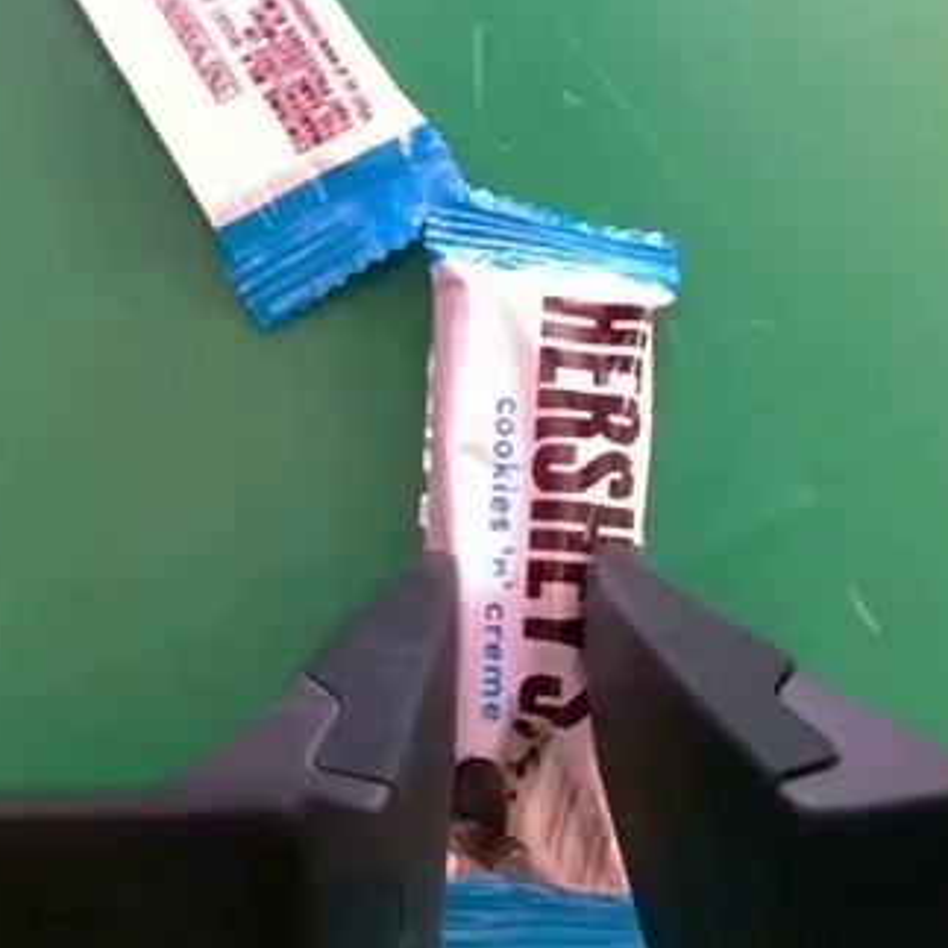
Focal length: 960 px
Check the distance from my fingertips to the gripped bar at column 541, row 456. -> 0.015 m
